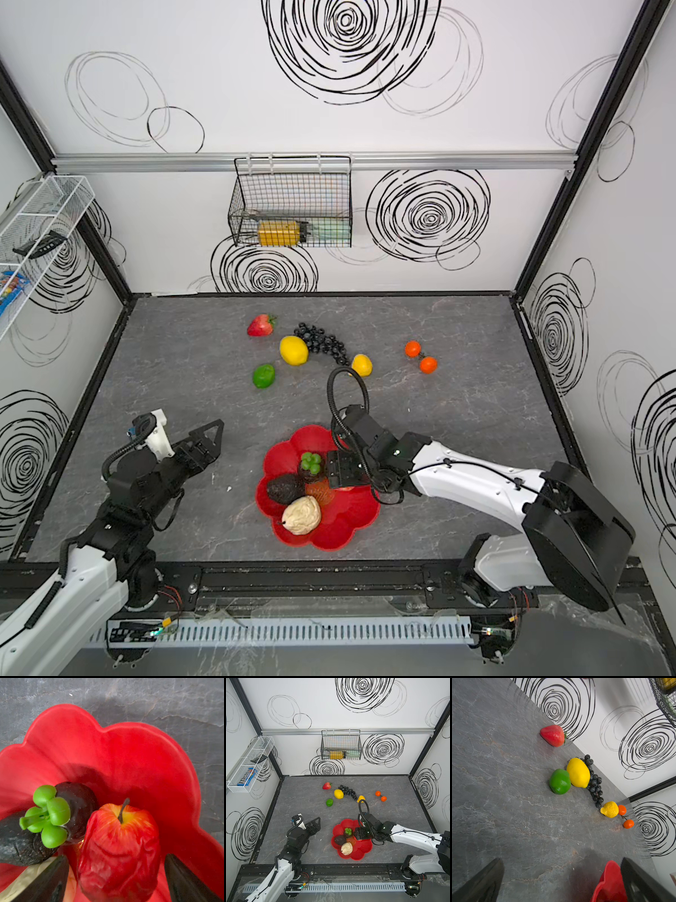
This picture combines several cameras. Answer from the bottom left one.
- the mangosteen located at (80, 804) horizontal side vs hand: left
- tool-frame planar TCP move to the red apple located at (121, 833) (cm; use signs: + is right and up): +0.5, +2.5
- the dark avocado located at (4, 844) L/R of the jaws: left
